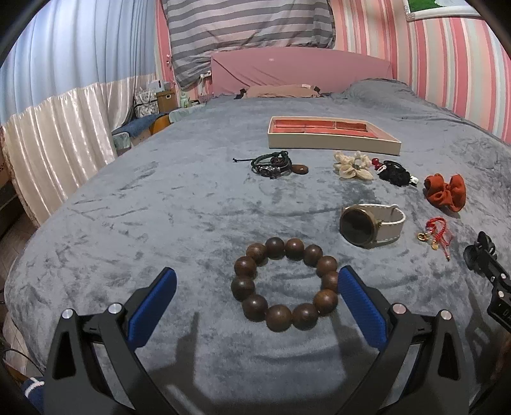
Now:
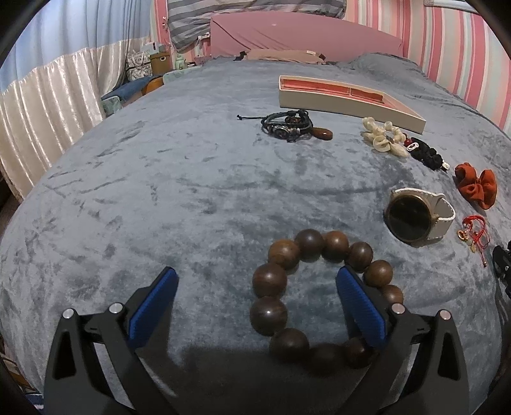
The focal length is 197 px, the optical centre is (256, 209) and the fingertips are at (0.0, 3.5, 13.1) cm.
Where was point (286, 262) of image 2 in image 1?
[255, 256]
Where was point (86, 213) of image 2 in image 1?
[117, 231]
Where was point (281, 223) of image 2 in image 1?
[258, 236]
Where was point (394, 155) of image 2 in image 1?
[360, 180]
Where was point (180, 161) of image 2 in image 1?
[189, 196]
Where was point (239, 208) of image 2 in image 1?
[230, 227]
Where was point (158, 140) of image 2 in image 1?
[171, 179]
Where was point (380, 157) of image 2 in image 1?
[346, 183]
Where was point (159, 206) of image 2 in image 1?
[175, 227]
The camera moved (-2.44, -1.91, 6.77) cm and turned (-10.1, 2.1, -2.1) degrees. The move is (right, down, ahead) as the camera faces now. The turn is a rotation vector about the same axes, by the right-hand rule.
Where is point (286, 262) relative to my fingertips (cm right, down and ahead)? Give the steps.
Match in image 1: (255, 256)
Lens distortion: small
Corrected for the turn = (255, 256) rotated by (10.1, -2.1, 2.1) degrees = (247, 220)
Shift in y = 220 − 262 = -42 px
Pixels from centre = 220 − 209 = 11 px
Depth = (focal length × move down − pixels from centre × move ahead) ÷ shift = (197 × (-1.91) − 11 × 6.77) ÷ (-42) = (-376.27 − 74.47) ÷ (-42) = -450.74 ÷ (-42) = 10.7 cm
Right of the camera = (x − centre x) × depth ÷ focal length = (286 − 256) × 10.7 ÷ 197 = 1.6 cm
Down from the camera = (y − centre y) × depth ÷ focal length = (262 − 209) × 10.7 ÷ 197 = 2.9 cm
Offset = (right, down, depth) − fingertips = (1.6, 2.9, 10.7) − (0.0, 3.5, 13.1) = (1.6, -0.6, -2.4) cm
If I closed now, would that point be between the fingertips? maybe
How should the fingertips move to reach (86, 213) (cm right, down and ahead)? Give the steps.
Match in image 1: (117, 231)
Lens distortion: too large to triangulate
Depth by eye ≈ 14.9 cm
Right of the camera ≈ -17.7 cm
Down from the camera ≈ 0.4 cm
Offset = (right, down, depth) − fingertips = (-17.7, 0.4, 14.9) − (0.0, 3.5, 13.1) = (-17.7, -3.1, 1.8) cm
If I closed now, would that point be between the fingertips? no
